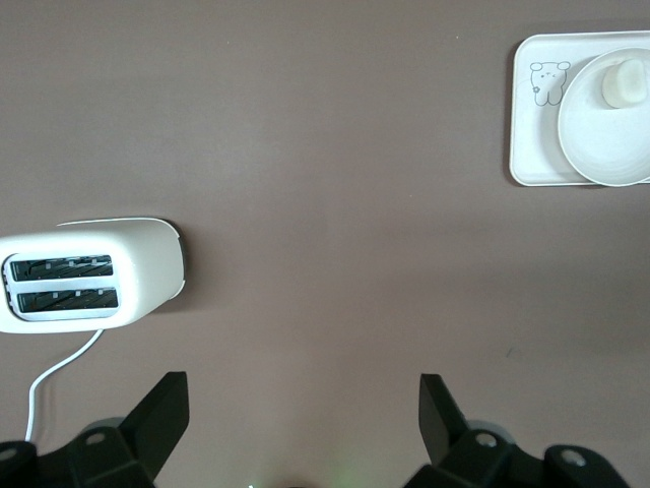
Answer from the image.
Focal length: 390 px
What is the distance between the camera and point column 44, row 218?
63.5 cm.
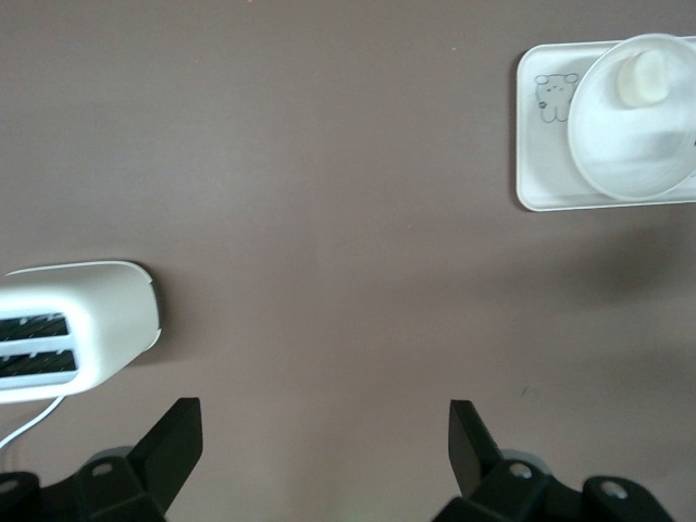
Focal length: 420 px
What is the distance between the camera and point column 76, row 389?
46.9 cm.
